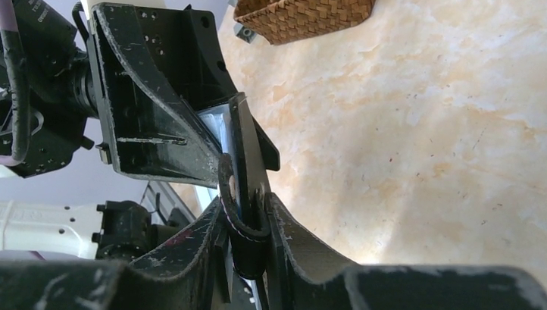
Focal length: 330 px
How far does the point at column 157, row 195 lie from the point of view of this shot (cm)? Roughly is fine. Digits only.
72
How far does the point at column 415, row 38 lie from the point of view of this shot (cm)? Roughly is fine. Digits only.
32
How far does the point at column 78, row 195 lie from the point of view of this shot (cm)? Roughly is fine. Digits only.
71
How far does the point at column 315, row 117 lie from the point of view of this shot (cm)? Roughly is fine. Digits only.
40
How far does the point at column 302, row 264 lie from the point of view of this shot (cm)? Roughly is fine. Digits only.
7
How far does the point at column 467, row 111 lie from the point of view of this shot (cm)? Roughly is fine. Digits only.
26
